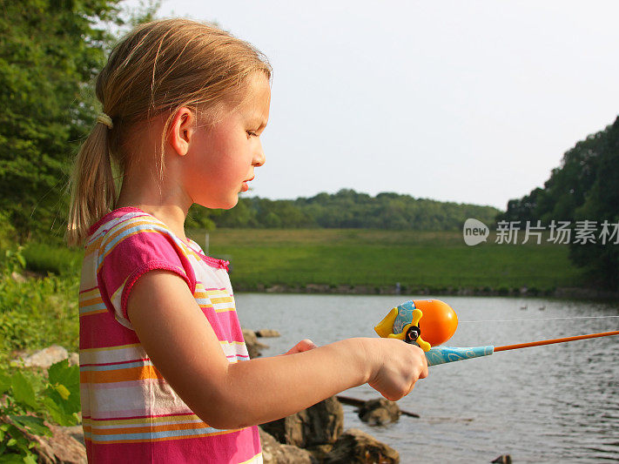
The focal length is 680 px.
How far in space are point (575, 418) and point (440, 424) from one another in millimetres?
2814

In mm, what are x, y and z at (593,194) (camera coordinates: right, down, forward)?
(16509, -2177, 39563)

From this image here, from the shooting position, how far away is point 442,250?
68.2m

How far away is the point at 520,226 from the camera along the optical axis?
150 feet

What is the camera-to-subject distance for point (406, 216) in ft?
209

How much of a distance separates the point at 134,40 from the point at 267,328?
27940 mm

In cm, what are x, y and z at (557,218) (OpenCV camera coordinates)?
(1565, -82, 4291)

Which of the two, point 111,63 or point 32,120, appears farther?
point 32,120

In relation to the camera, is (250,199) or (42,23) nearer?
(42,23)

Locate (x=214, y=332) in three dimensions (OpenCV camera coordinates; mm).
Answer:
(-150, 160, 1075)

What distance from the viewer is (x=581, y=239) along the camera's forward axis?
42408 mm

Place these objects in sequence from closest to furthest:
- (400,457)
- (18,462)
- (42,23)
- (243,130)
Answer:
(243,130)
(18,462)
(400,457)
(42,23)

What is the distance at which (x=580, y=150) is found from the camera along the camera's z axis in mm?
49006

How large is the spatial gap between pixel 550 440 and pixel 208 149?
38.7 ft

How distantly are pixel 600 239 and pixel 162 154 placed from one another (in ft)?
149

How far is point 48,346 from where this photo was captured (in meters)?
7.68

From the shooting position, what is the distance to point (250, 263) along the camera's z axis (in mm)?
70863

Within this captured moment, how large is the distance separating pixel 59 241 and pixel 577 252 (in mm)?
36551

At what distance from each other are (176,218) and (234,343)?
9.7 inches

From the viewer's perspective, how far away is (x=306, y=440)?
31.7 ft

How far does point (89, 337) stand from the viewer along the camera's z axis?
115 cm

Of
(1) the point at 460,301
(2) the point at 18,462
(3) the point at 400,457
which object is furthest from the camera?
(1) the point at 460,301

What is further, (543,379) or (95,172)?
(543,379)
